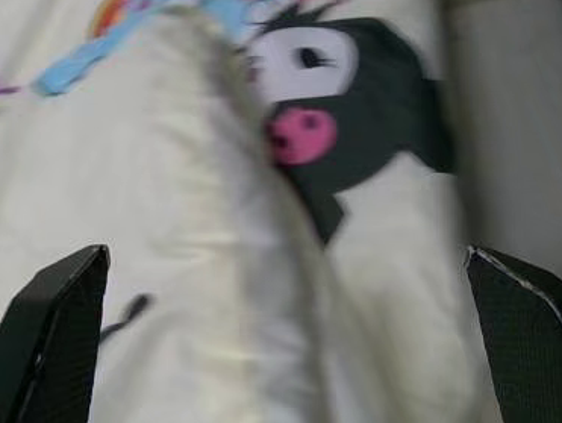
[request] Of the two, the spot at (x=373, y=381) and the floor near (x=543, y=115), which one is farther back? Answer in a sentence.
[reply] Of the spot at (x=373, y=381) and the floor near (x=543, y=115), the one with the larger depth is the floor near (x=543, y=115).
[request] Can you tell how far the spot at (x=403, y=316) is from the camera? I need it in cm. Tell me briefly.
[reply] The spot at (x=403, y=316) is at a depth of 29.7 cm.
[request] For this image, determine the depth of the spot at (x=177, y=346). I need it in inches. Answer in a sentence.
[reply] Measured from the camera, the spot at (x=177, y=346) is 9.6 in away.
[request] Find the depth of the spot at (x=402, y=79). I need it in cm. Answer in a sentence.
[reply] From where the picture was taken, the spot at (x=402, y=79) is about 36.3 cm away.
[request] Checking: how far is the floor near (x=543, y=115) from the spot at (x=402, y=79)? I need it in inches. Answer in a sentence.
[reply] distance from the floor near (x=543, y=115) to the spot at (x=402, y=79) is roughly 24.7 in
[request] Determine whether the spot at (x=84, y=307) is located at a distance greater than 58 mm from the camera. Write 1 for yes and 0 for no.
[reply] 1
